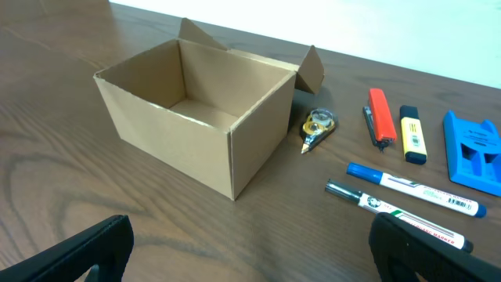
The gripper's remaining advance to be level with the yellow marker at (x=412, y=139) is 23.7 cm.
Moving straight along its axis, the tool tip reaches the level of the blue-capped whiteboard marker at (x=465, y=206) after 14.1 cm.
Ignoring sideways offset, the blue pack is ahead of the fingertips along the gripper's pointing direction by 22.4 cm.
